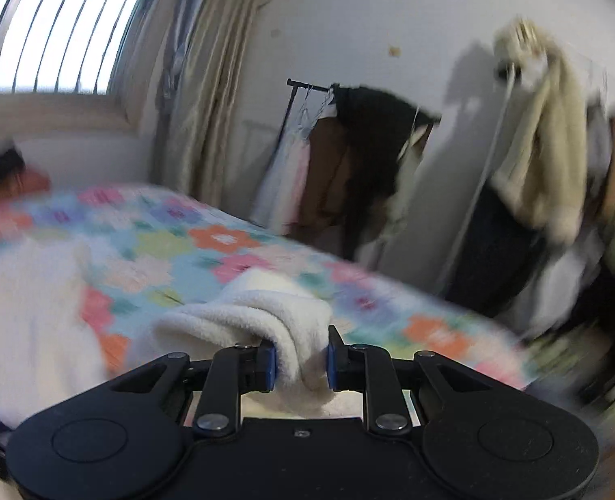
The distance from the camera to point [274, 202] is 114 cm.
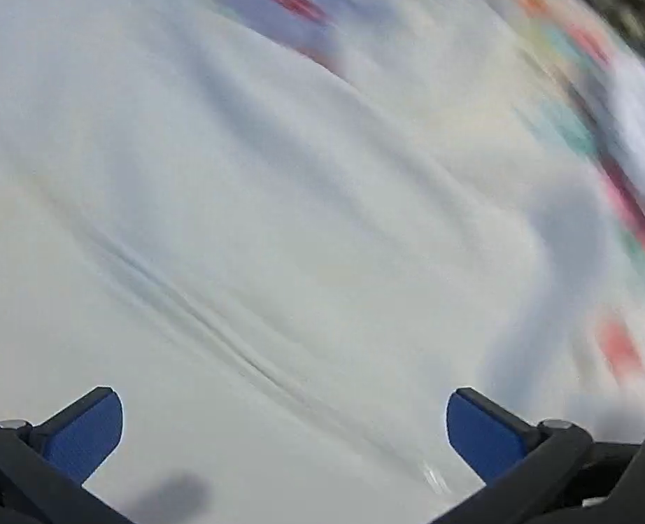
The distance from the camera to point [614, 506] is 6 cm.
